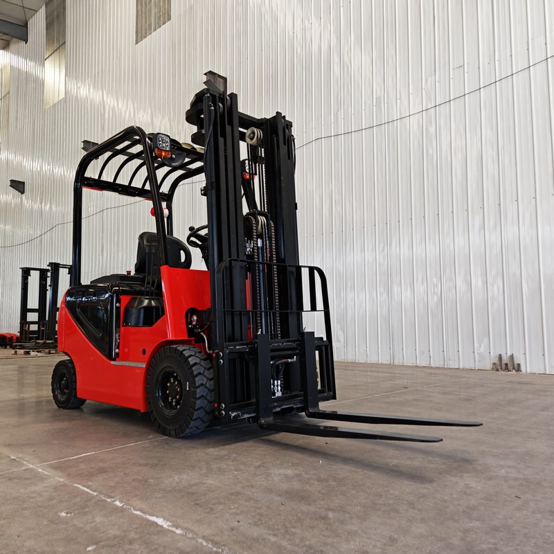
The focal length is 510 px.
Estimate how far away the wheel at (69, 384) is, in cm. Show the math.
Edge pixels: (59, 360), (75, 409)
Actual size ~ 41.0 cm
Apparent size = sqrt((75 - 59)**2 + (409 - 360)**2) = 52 px
Distance from the camera = focal length * actual size / apparent size = 510 * 41.0 / 52 = 402.1 cm
